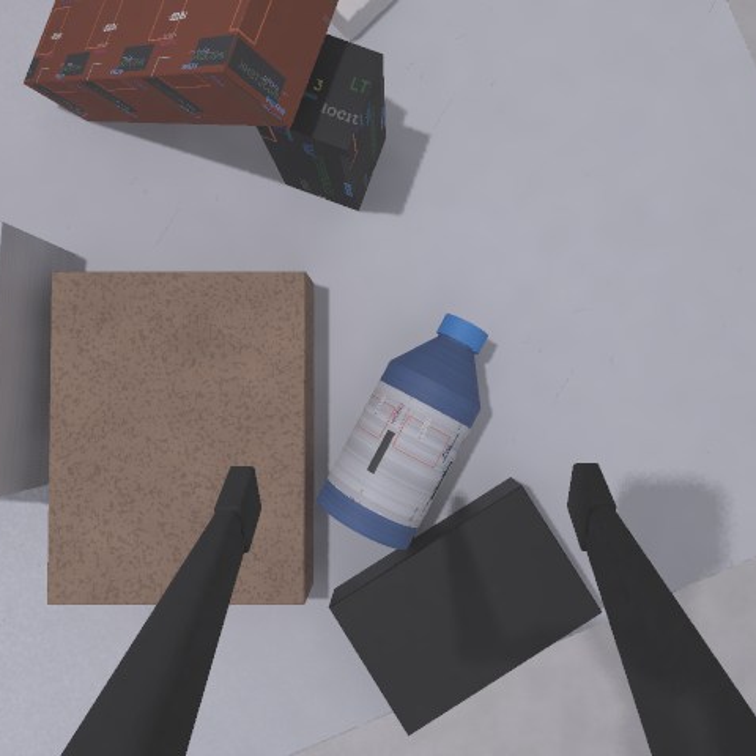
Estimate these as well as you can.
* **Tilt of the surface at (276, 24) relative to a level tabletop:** 54 deg
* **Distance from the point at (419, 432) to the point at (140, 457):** 17.1cm
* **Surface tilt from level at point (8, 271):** 90 deg
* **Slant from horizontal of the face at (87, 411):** 0 deg
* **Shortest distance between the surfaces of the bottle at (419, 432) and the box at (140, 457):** 0.6cm
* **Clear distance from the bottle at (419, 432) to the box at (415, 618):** 0.4cm
